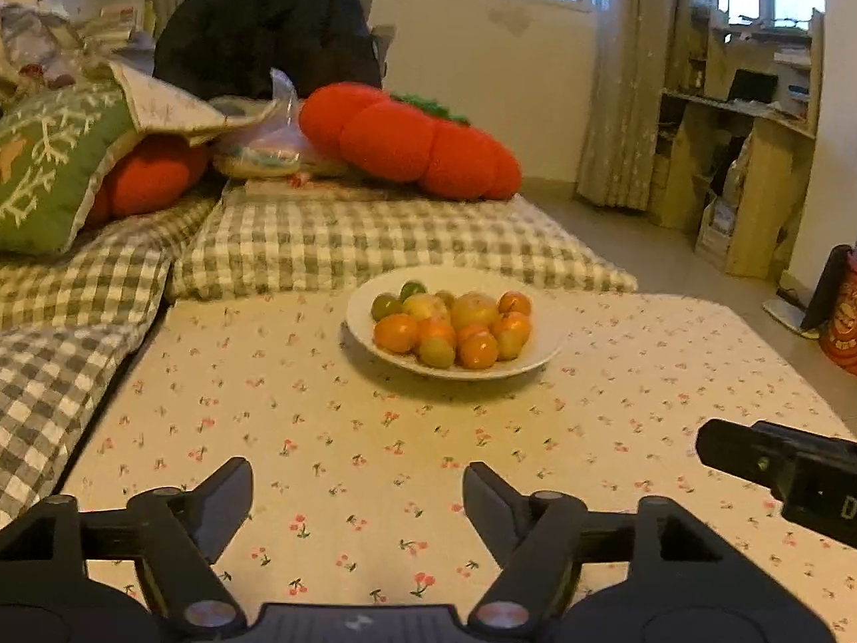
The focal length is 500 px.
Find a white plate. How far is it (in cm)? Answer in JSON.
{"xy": [547, 334], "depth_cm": 44.1}
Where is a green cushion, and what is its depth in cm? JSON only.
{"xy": [23, 193], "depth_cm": 47.8}
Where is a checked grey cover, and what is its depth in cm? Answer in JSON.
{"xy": [256, 243], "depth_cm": 56.5}
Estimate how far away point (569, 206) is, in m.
2.27
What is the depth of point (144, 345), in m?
0.49
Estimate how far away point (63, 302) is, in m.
0.48
